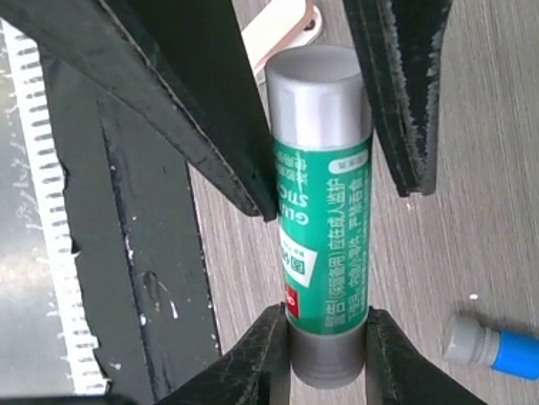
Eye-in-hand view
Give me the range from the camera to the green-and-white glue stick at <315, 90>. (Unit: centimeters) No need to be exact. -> I'd estimate 9 centimeters.
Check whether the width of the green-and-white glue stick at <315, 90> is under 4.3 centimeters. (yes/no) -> yes
